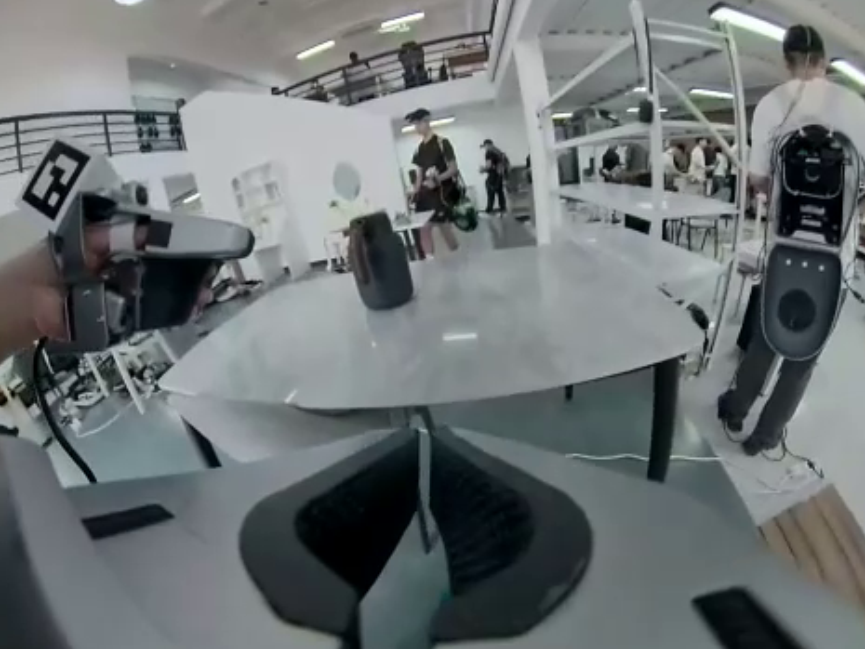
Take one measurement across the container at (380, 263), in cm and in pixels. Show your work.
True size ≈ 13.1 cm
Edge pixels: (350, 269), (406, 255)
Apparent size = √((406 - 350)² + (269 - 255)²) = 58 px
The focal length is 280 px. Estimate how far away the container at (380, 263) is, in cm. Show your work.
Depth = focal length × true size / apparent size = 280 × 13.1 / 58 = 63.2 cm
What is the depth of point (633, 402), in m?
1.00
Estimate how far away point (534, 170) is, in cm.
290.6
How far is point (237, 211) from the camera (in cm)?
430.5
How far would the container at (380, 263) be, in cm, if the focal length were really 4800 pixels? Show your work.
Depth = focal length × true size / apparent size = 4800 × 13.1 / 58 = 1084.1 cm
